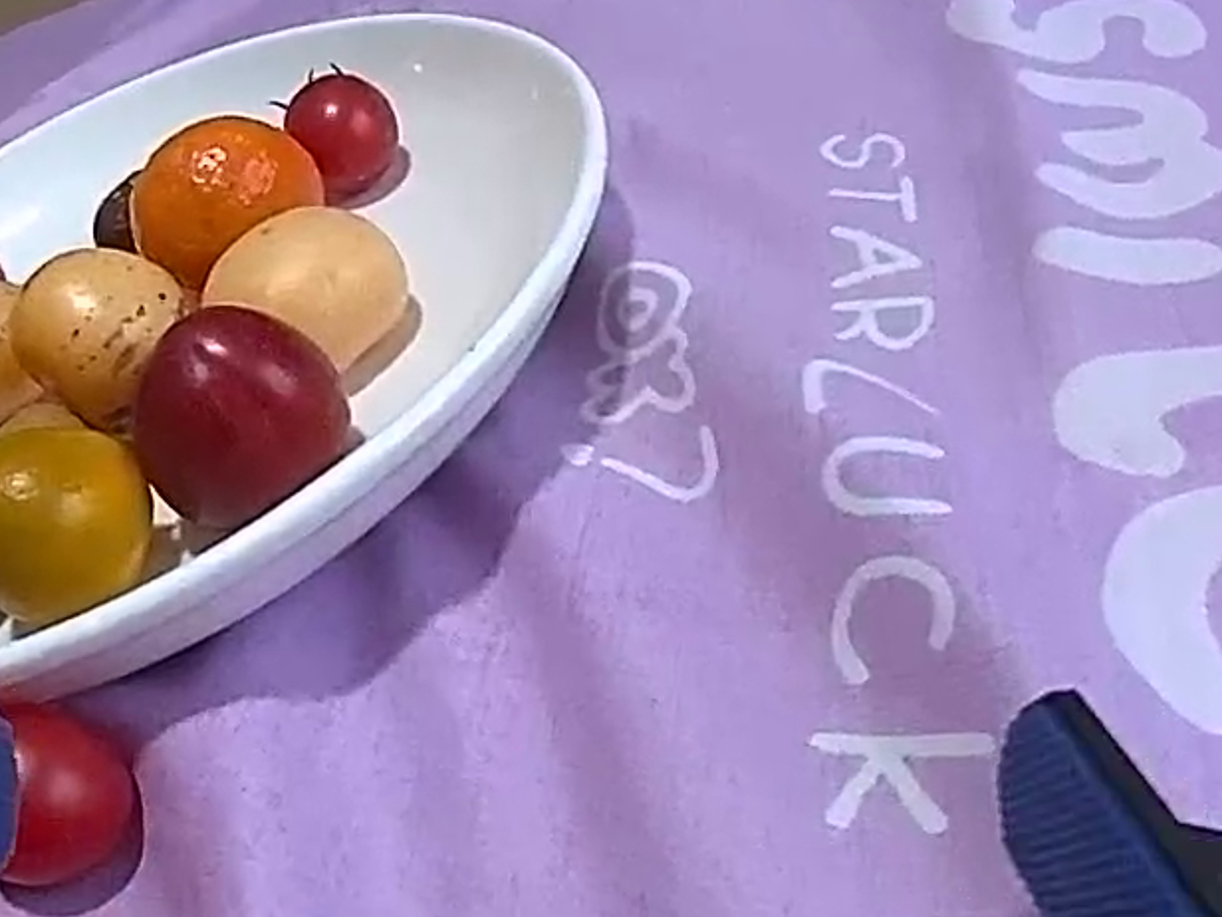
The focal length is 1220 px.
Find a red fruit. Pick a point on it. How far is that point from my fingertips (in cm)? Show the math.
Where the fingertips would meet: at (512, 706), depth ~ 12.9 cm
Red fruit: at (243, 411), depth ~ 21.3 cm
Forward = object depth - fingertip depth = 21.3 - 12.9 = 8.4 cm
Right of the fingertips ~ -4.7 cm
Down from the fingertips ~ -2.9 cm
Distance = sqrt(forward**2 + right**2 + down**2) = sqrt(8.4**2 + (-4.7)**2 + (-2.9)**2) = 10.1 cm
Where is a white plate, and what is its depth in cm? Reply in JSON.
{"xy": [496, 187], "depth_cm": 29.5}
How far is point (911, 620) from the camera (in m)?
0.177
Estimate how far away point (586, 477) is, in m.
0.226
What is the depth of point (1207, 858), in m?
0.078
